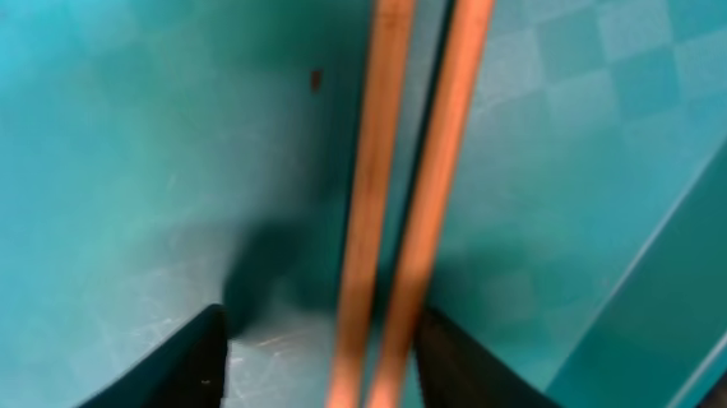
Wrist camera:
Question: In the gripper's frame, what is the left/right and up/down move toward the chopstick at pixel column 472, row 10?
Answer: Right 3.0 cm; up 6.7 cm.

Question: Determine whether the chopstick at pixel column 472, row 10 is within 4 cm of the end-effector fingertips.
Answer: No.

